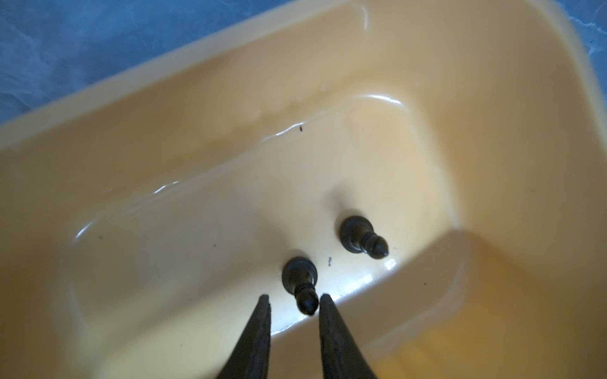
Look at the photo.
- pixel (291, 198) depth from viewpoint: 12.2 cm
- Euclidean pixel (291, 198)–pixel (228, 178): 3.7 cm
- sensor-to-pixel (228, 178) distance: 11.8 cm
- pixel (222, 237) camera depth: 11.8 cm
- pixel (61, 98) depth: 11.3 cm
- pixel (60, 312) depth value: 10.7 cm
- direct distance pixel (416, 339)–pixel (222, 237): 12.5 cm
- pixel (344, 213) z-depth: 12.5 cm
